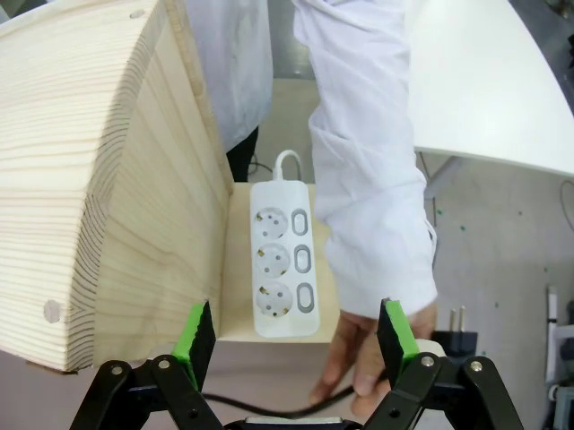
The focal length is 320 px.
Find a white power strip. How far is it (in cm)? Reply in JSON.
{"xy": [285, 260], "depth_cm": 35.0}
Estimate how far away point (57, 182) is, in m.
0.10
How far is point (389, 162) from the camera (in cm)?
24.5
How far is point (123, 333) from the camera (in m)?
0.13
